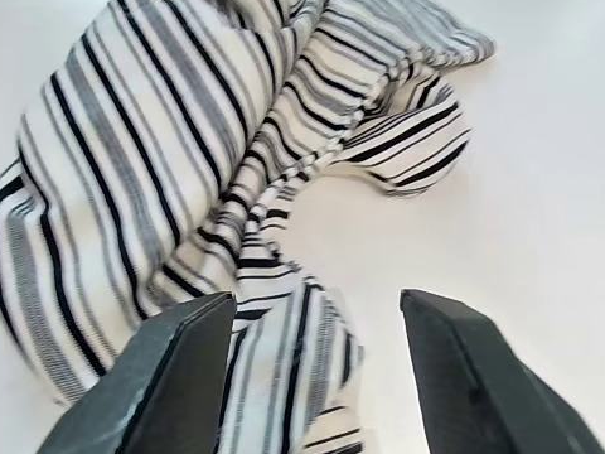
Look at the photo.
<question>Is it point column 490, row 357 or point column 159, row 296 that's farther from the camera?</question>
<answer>Looks like point column 159, row 296.</answer>
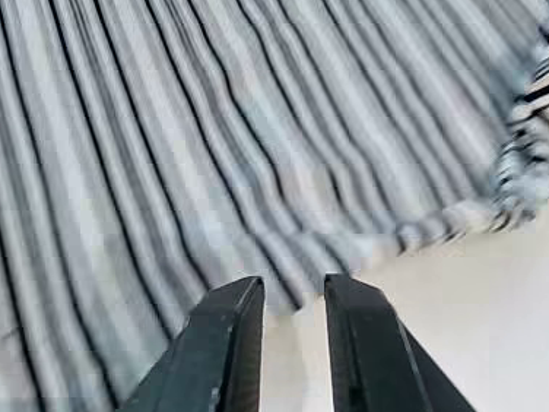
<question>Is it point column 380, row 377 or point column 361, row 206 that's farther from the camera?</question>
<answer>Looks like point column 361, row 206.</answer>
